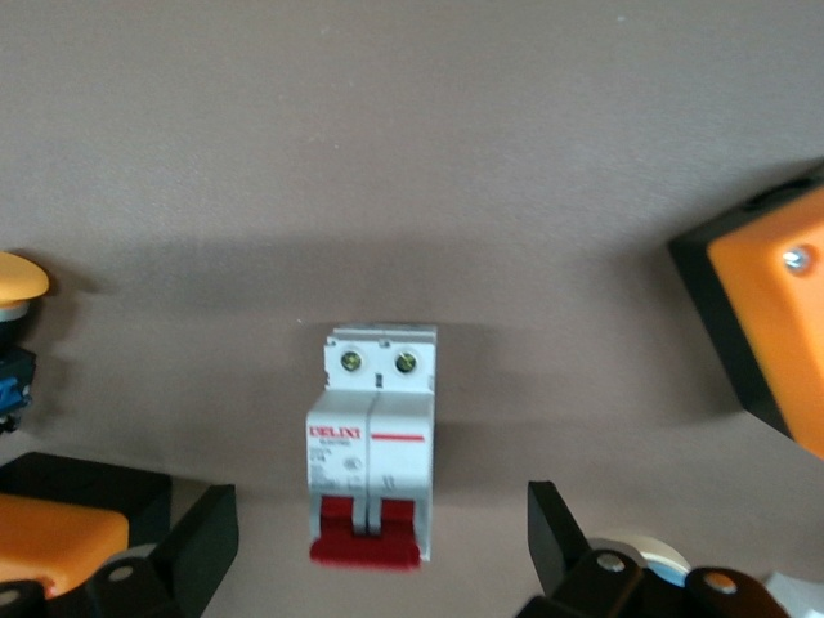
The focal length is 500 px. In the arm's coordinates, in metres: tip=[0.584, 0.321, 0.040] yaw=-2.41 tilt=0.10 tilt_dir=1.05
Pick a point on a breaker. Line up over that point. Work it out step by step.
Breaker: pixel (370, 425)
Going straight down, the gripper lands at: (382, 492)
Offset right in the picture ~ 0.000 m
Offset up in the picture ~ 0.030 m
Picture right, in the arm's axes = (cos(yaw), sin(yaw)) = (cos(-2.41), sin(-2.41)) = (-0.744, -0.668)
Picture up, in the arm's axes = (-sin(yaw), cos(yaw)) = (0.668, -0.744)
Move = offset right * picture right + offset up * picture up = 0.000 * (-0.744, -0.668) + 0.030 * (0.668, -0.744) = (0.020, -0.022) m
Goal = tip + move = (0.584, 0.321) + (0.020, -0.022) = (0.604, 0.299) m
Distance to move = sqrt(0.020**2 + (-0.022)**2) = 0.030 m
Lined up to begin with (within 0.02 m)? 0.030 >= 0.02, so no
